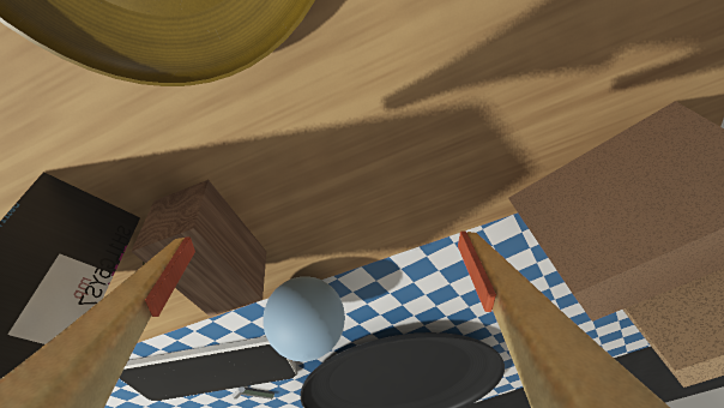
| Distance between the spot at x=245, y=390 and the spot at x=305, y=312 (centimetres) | 21 |
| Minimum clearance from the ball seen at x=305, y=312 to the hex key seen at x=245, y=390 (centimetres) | 16 |
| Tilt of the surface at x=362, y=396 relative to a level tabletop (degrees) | 0 |
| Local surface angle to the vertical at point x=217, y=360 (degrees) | 90 |
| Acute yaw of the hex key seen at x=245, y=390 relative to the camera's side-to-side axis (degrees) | 35 |
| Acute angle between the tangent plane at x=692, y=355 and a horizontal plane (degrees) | 78 |
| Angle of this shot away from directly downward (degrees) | 41 |
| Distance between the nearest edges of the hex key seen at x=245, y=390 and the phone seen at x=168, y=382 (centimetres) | 1 |
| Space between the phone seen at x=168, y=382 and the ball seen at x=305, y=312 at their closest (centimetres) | 5 |
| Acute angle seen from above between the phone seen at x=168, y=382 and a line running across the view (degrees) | 7 |
